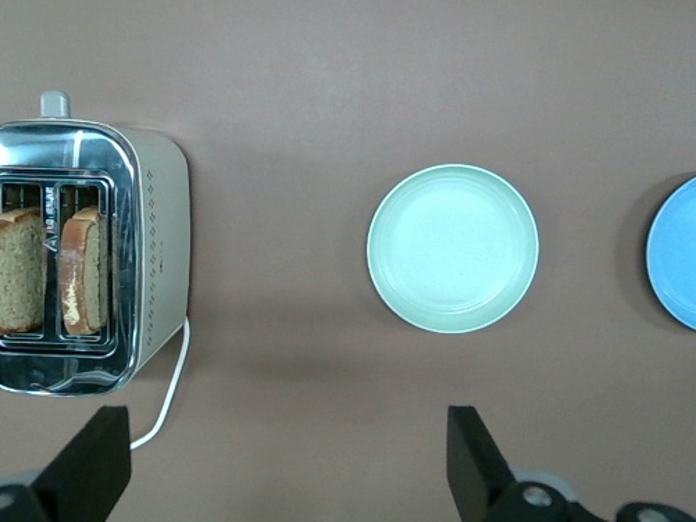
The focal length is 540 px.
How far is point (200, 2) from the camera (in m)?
0.627
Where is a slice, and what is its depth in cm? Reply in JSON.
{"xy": [3, 274], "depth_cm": 44.9}
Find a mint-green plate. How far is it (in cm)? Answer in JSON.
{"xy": [453, 236], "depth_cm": 63.9}
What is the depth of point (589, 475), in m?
0.667
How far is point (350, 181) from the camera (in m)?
0.641
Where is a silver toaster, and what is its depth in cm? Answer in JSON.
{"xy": [59, 164], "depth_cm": 46.4}
